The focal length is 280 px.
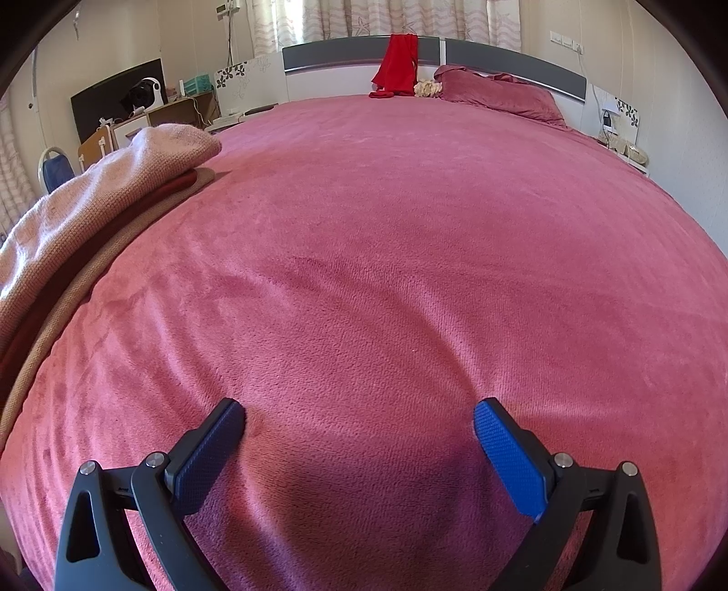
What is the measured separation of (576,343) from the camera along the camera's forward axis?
0.103 metres

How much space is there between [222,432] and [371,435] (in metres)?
0.051

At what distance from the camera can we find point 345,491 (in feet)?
0.254

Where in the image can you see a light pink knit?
(113, 182)

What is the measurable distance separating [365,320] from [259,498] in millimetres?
84

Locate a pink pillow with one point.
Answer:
(497, 91)

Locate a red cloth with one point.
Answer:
(398, 64)

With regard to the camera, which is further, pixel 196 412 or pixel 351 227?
pixel 351 227

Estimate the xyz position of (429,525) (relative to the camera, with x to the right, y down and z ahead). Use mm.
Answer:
(24, 68, 68)

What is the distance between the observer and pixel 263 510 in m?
0.073

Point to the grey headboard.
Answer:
(331, 57)

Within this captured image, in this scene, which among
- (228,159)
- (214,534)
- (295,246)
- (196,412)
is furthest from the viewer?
(228,159)

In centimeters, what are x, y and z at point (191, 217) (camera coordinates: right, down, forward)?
(-14.4, -8.4, 20.6)

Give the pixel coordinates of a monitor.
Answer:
(117,98)

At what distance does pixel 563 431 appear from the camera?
7.9cm

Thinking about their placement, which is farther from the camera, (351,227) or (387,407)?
(351,227)

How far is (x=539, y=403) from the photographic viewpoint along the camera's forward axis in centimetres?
8.8

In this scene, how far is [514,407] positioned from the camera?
0.089m

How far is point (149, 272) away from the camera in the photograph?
16.0 cm

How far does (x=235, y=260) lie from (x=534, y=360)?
16.7 centimetres

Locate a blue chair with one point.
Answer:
(56, 170)

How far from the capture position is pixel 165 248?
17.8 centimetres

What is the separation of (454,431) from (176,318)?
5.61 inches
